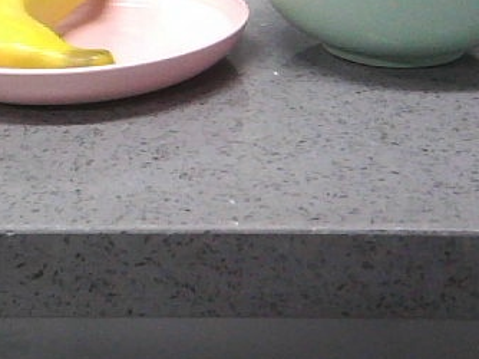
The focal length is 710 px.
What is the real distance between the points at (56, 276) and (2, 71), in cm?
10.4
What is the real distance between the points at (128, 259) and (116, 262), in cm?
0.5
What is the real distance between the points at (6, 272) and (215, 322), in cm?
8.7
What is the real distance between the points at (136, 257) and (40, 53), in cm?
11.9
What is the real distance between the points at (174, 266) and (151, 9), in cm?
25.7
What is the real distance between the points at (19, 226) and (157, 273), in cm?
5.2
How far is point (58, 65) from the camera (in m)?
0.32
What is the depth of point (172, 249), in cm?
25.5
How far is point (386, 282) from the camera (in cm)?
25.9
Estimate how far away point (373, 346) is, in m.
0.30
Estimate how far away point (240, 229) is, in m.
0.25
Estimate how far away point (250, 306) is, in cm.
26.4
